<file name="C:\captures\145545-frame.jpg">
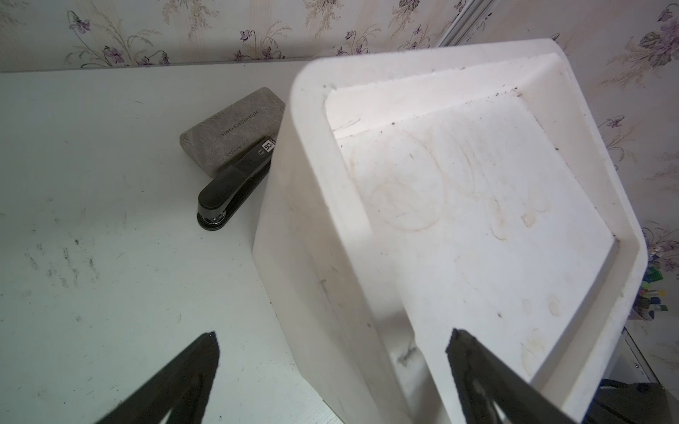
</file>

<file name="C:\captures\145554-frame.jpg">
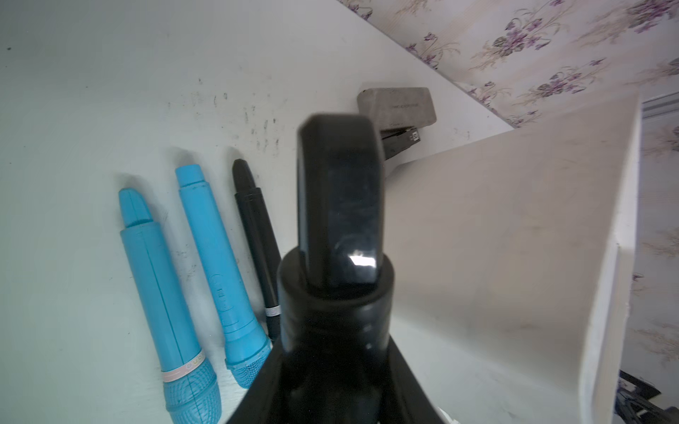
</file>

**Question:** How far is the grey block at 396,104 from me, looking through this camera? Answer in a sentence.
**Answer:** Seen from the camera, the grey block at 396,104 lies at a depth of 406 millimeters.

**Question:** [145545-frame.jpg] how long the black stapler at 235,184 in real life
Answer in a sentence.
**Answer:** In the real world, the longest dimension of the black stapler at 235,184 is about 151 millimeters.

